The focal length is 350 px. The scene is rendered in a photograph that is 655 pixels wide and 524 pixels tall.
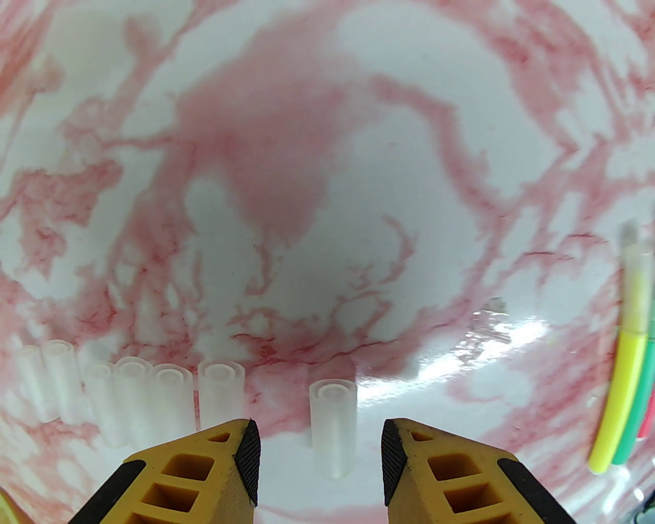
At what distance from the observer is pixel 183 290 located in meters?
0.10

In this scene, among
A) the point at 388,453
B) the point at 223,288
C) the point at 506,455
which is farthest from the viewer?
the point at 223,288

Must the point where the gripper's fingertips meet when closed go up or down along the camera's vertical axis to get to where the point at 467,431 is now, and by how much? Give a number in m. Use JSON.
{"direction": "down", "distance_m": 0.019}

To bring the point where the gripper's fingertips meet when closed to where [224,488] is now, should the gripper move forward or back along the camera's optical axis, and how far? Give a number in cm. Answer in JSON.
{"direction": "back", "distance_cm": 3.4}

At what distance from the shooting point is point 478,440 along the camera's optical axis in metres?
0.12

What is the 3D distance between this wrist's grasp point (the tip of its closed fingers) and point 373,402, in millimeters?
31

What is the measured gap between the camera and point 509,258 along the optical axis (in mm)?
98

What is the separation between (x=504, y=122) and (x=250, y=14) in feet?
0.28

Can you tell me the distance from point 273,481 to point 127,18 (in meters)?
0.19

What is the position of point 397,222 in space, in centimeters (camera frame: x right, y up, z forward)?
(2.3, 1.2, 9.7)

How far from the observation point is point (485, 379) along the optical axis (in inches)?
4.25

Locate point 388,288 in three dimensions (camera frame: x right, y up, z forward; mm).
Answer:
(21, -7, 101)

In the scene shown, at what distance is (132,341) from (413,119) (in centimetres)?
11.8

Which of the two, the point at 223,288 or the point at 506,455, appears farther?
the point at 223,288

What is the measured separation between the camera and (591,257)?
9.6 centimetres

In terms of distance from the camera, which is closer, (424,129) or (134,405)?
(424,129)

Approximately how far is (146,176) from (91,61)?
55 millimetres

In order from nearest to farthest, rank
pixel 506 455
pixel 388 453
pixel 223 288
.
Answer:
pixel 506 455, pixel 388 453, pixel 223 288

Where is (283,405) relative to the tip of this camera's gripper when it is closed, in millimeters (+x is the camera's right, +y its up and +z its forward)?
(-7, -3, 21)

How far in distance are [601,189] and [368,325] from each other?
0.329ft

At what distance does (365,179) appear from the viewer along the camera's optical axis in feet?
0.31

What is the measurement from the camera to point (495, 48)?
0.269 feet

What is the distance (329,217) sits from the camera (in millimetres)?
97

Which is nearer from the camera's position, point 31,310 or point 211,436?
point 211,436

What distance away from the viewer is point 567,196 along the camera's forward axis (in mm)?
92

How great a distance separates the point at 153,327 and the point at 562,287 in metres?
0.14

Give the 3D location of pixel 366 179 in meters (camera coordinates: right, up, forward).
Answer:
(0.013, 0.023, 0.094)
